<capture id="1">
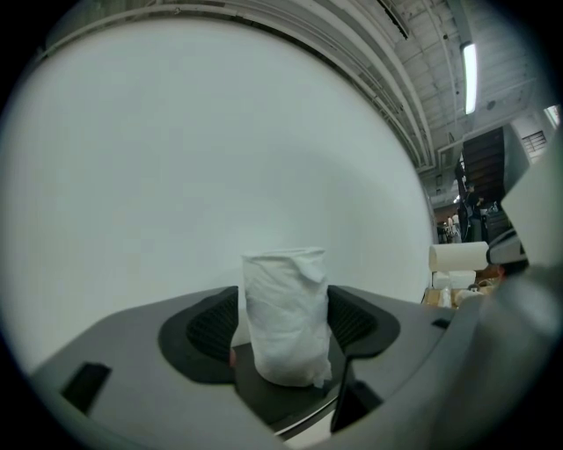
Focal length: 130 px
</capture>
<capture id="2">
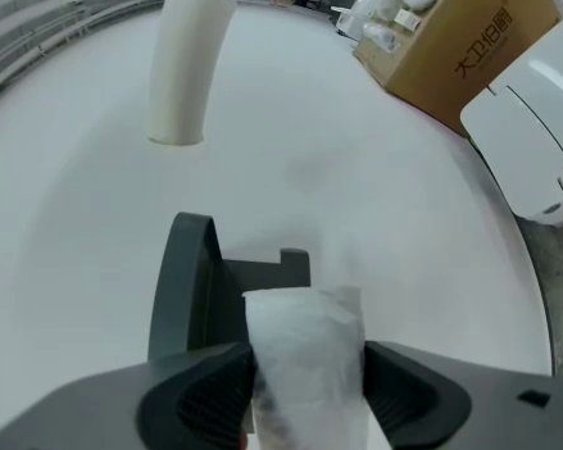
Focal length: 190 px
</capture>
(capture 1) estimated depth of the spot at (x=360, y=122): 439 millimetres.
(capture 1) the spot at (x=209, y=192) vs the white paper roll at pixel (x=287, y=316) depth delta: 58 millimetres.
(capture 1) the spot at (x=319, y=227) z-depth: 186 millimetres.
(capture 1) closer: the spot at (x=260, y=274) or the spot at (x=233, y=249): The spot at (x=260, y=274).
